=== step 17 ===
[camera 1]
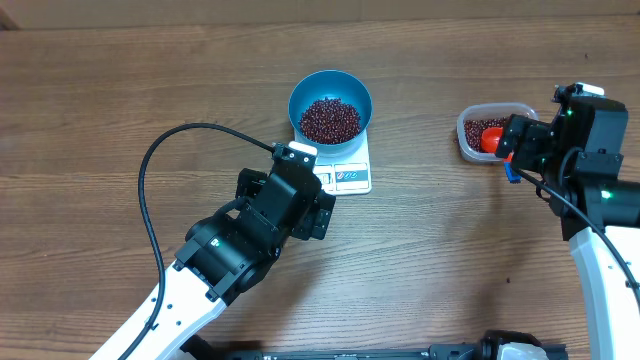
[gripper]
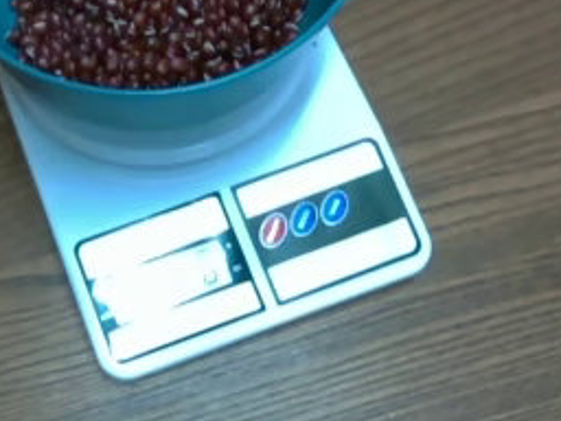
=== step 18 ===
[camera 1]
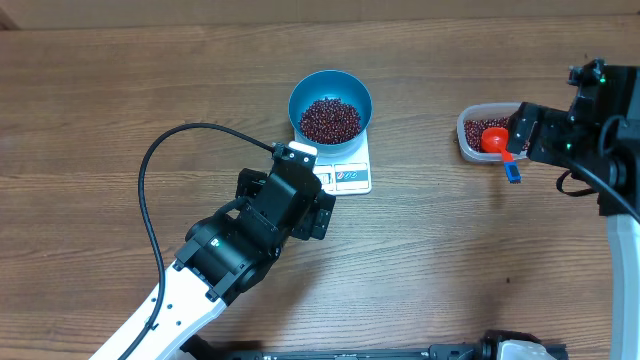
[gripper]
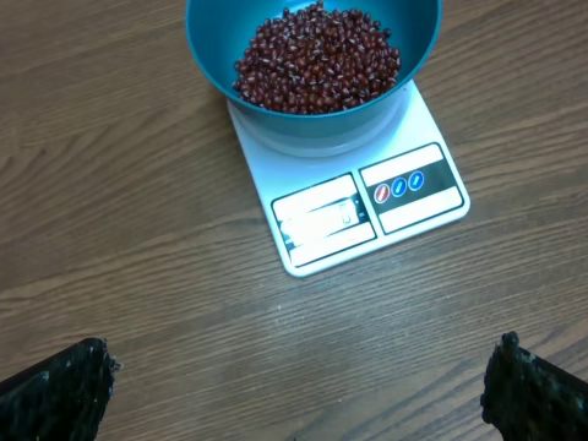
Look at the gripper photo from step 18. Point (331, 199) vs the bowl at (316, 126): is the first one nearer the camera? No.
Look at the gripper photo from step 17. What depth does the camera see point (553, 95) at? Around 38.0 cm.
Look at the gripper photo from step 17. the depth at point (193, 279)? Around 30.3 cm.
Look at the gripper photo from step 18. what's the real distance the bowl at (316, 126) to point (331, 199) Around 7.1 cm.
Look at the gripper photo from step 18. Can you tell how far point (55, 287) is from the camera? Around 32.8 cm.
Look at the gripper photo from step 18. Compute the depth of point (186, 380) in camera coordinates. Around 29.9 cm.
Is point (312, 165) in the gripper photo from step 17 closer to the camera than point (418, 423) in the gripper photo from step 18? No.
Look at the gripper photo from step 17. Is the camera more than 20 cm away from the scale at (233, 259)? Yes.
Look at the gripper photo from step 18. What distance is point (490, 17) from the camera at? Around 36.6 cm.
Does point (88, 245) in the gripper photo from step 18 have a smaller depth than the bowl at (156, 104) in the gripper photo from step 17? No.
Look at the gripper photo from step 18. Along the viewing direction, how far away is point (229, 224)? Around 33.1 cm.
